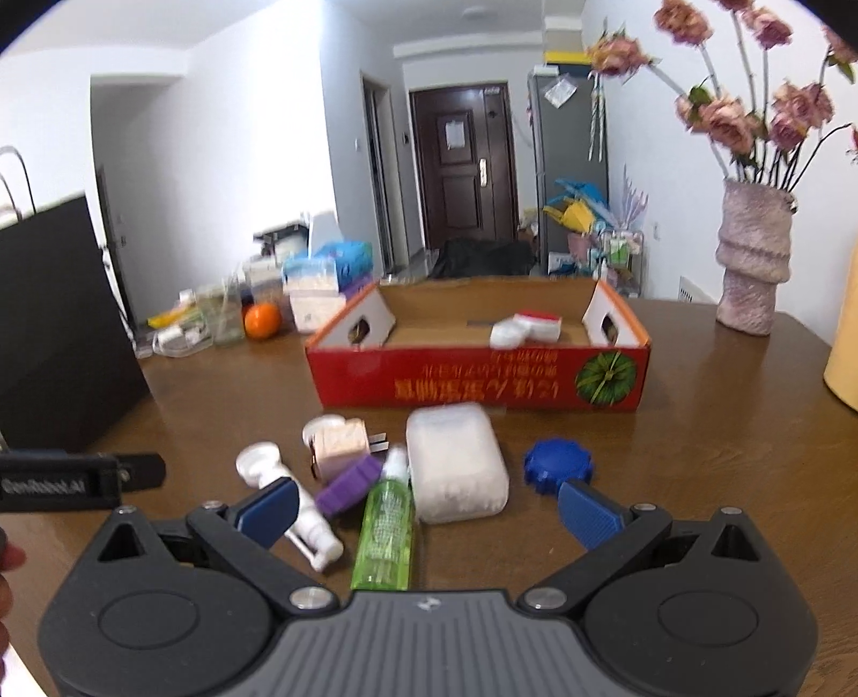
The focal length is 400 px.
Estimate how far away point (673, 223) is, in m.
1.364
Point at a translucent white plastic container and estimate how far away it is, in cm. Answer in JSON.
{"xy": [460, 480], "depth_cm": 25.3}
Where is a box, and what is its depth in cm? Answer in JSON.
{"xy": [359, 369], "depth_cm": 37.9}
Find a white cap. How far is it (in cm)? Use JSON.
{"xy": [394, 468], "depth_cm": 28.1}
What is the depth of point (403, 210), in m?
3.986
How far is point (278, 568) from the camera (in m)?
0.063
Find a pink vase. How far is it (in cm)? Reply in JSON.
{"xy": [752, 252], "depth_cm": 42.1}
